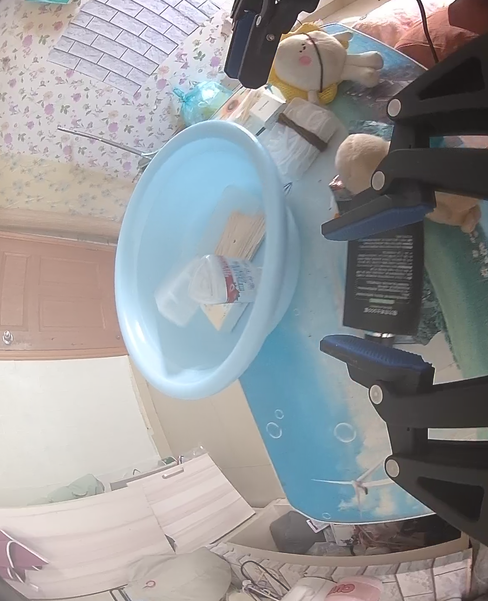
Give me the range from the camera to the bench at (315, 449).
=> The camera is 216 mm from the bench at (315, 449).
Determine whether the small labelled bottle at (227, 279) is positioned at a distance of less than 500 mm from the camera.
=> yes
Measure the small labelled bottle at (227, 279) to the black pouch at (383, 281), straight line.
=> Somewhere around 111 mm.
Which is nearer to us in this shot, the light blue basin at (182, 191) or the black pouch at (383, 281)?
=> The black pouch is closer.
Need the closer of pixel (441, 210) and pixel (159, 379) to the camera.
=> That would be pixel (441, 210).
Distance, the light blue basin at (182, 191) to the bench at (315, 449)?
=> That's roughly 317 mm.
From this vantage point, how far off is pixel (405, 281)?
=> The camera is 149 mm from pixel (405, 281).
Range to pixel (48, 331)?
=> It's 1196 mm away.
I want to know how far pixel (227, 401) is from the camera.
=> The depth is 1051 mm.
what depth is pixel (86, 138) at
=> About 1046 mm.
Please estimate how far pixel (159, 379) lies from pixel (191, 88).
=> roughly 1472 mm
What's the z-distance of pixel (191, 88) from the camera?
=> About 1030 mm.
